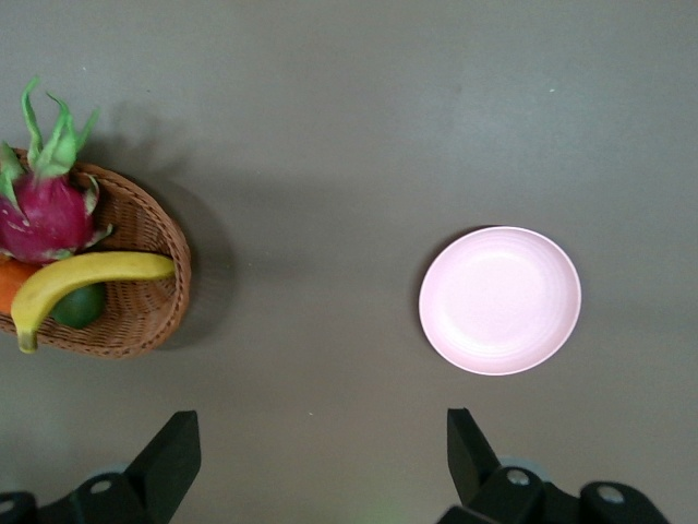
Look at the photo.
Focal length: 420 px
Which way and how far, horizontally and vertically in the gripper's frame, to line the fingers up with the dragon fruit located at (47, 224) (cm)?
left: 31.5 centimeters, up: 6.8 centimeters

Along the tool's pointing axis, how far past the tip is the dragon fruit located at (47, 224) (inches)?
11.8 inches

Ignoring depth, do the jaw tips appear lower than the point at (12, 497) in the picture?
no

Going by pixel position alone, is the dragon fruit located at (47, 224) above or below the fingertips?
above

